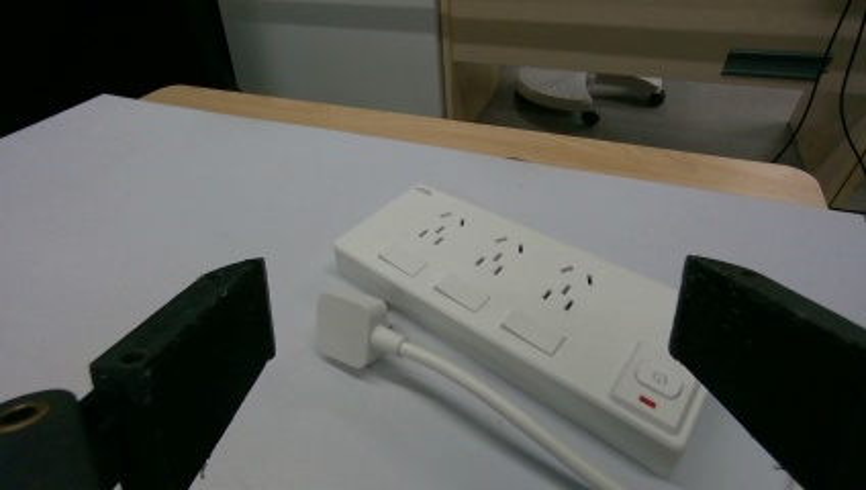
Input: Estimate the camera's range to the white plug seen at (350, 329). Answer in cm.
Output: around 22.6 centimetres
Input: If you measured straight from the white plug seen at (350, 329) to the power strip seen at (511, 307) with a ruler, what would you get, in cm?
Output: around 8.4 centimetres
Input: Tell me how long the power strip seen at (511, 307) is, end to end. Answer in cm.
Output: around 20.8 centimetres
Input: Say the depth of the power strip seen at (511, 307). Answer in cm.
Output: around 23.2 centimetres
